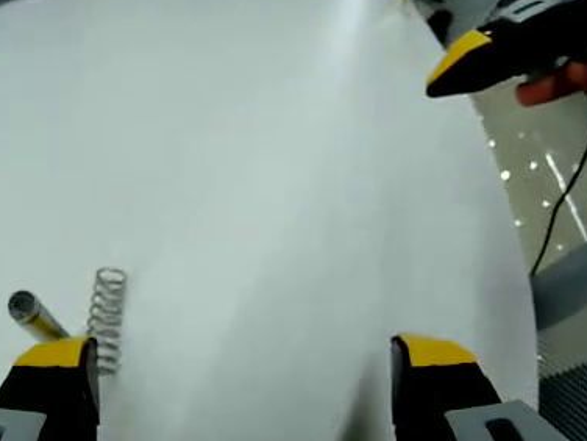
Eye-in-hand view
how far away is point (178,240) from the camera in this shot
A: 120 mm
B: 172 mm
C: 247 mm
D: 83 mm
B
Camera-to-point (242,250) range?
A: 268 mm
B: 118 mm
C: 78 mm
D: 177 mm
D
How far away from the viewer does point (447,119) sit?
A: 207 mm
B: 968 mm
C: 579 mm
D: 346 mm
D
